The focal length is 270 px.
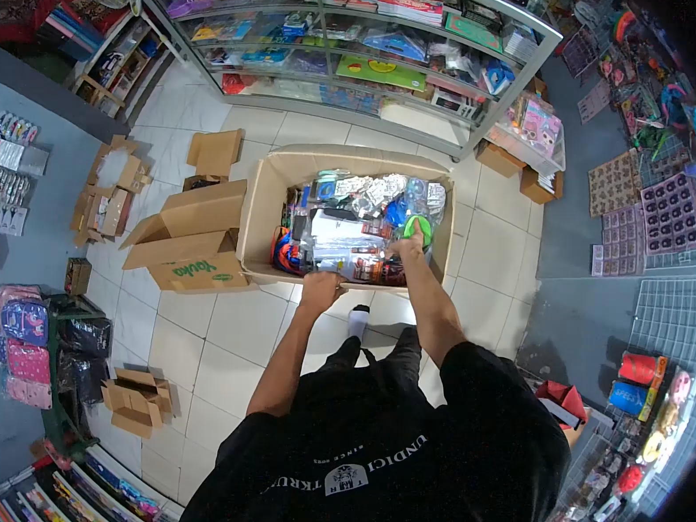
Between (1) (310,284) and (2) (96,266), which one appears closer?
(1) (310,284)

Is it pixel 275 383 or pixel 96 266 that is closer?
pixel 275 383

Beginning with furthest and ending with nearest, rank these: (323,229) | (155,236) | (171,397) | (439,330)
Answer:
(171,397)
(155,236)
(323,229)
(439,330)

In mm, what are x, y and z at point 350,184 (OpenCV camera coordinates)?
(10, -205, 710)

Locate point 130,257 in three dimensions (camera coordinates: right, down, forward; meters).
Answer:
(-0.841, -0.017, 0.809)

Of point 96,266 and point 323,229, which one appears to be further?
point 96,266

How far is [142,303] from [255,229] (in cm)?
131.7

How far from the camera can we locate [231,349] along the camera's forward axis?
136.0 cm

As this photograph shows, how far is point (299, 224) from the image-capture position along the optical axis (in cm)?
80.3

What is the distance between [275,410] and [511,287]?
1464 millimetres

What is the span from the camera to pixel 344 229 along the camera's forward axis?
735mm

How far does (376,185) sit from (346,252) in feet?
0.665

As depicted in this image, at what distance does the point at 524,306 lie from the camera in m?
1.370

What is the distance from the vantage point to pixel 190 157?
4.549 feet

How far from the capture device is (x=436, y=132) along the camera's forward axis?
4.078 feet

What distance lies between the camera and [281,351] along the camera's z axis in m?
0.445

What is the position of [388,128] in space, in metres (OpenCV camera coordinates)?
(0.226, -0.693, 1.305)

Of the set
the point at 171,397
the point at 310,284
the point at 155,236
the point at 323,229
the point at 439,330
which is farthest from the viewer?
the point at 171,397

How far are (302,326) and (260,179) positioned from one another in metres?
0.364

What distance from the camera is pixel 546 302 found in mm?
1227

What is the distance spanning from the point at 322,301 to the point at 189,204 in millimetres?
883

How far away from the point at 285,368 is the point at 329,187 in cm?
49.3

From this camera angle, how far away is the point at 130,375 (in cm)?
123.6
